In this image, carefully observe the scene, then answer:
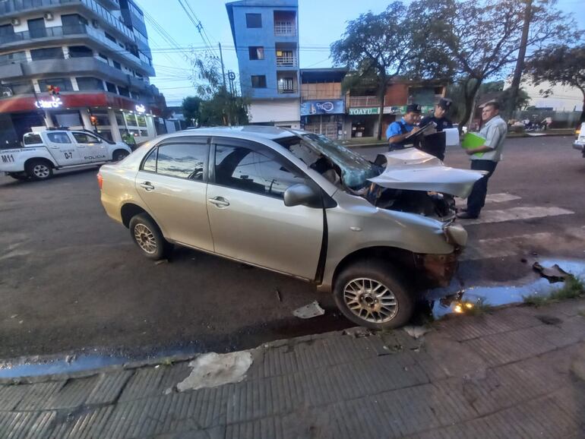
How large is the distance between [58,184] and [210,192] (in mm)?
10416

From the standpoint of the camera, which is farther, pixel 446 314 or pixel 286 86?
pixel 286 86

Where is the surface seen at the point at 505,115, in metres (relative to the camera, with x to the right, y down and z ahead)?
(15.25, -7.48, 19.38)

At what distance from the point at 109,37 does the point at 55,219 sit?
38.3 m

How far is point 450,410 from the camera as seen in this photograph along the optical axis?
5.46ft

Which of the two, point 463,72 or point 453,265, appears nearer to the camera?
point 453,265

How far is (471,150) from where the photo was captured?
4.39 meters

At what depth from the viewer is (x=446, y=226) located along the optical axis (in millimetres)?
2201

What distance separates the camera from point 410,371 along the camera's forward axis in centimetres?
195

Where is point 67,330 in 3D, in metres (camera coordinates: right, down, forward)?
(-2.18, 1.07, 2.62)

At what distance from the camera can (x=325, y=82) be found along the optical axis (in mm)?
29266

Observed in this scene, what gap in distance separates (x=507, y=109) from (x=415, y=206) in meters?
23.2

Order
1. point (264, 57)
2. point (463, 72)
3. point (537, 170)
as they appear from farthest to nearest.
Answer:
point (264, 57)
point (463, 72)
point (537, 170)

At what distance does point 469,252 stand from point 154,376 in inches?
152

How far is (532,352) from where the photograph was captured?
2031mm

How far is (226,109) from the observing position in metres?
20.9

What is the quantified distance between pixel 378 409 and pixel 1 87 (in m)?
41.2

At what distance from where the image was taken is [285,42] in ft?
88.6

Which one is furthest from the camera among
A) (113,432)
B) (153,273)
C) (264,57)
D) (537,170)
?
(264,57)

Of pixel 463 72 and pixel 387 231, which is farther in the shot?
pixel 463 72

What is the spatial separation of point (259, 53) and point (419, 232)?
3039 centimetres

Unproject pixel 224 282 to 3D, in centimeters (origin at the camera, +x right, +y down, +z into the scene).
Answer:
(-82, 76, 326)

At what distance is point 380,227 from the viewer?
220 cm
